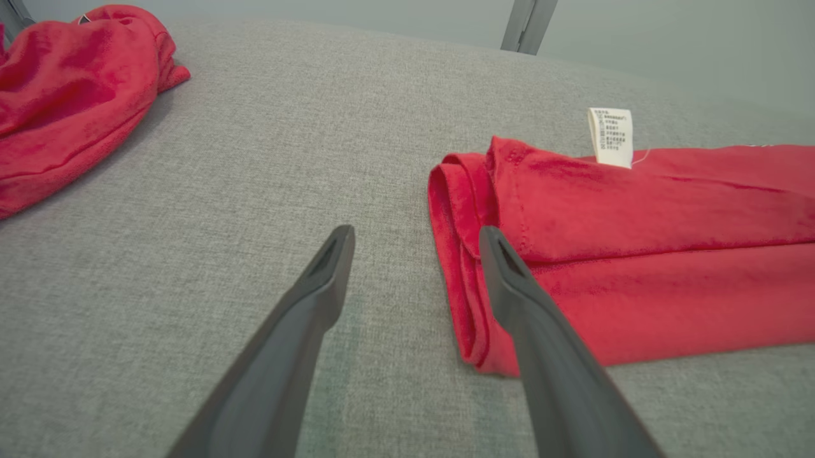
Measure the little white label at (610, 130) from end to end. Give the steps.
Actual span ~ 2.9 cm
Edge pixels: (610, 108), (610, 164)
Span in the image = 164 - 108 = 56 px
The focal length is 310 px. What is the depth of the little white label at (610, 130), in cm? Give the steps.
Depth = focal length * actual span / span in the image = 310 * 2.9 / 56 = 16.1 cm
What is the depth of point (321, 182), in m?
0.163
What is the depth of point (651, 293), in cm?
13.5
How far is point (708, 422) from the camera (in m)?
0.113
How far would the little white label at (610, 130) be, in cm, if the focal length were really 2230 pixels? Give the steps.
Depth = focal length * actual span / span in the image = 2230 * 2.9 / 56 = 115.5 cm
